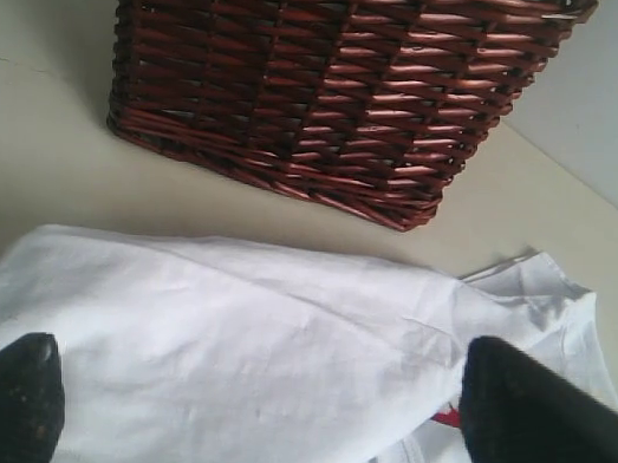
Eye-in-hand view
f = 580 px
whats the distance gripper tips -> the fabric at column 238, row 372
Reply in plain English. 196 millimetres, roughly.
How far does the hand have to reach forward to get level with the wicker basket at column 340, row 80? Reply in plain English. Still 263 millimetres.
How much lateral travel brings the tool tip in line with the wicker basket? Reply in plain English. 52 millimetres right or so.
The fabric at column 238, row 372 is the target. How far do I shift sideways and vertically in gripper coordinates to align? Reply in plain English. Move the gripper 10 millimetres left and 114 millimetres down.
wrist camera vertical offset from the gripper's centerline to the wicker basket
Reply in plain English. That's 23 millimetres up, gripper frame.
